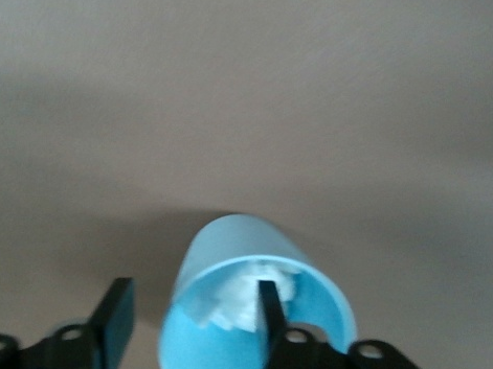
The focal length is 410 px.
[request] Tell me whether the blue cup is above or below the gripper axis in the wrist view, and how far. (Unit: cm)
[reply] 2.7 cm down relative to the gripper axis.
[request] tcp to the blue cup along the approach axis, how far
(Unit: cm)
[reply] It's 1.2 cm.
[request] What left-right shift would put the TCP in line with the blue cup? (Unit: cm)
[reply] Roughly 0.6 cm right.
